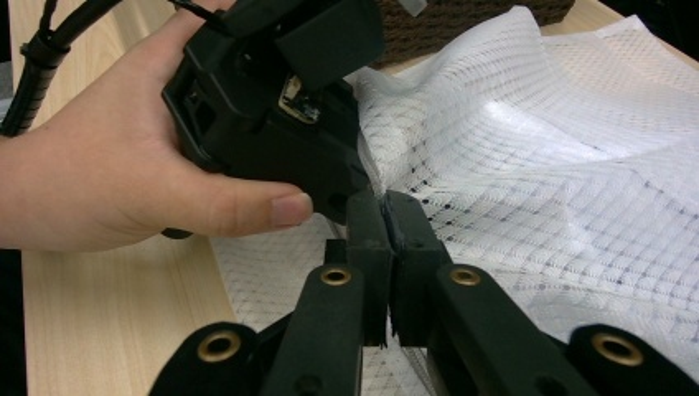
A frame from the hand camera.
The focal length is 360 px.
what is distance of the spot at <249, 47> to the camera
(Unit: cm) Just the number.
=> 11.6
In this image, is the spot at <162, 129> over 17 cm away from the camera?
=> no
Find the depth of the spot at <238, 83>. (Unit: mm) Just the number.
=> 111
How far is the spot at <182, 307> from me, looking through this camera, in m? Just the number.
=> 0.196
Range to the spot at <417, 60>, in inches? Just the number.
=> 12.8
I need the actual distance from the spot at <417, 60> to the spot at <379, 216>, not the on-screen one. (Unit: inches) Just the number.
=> 10.8
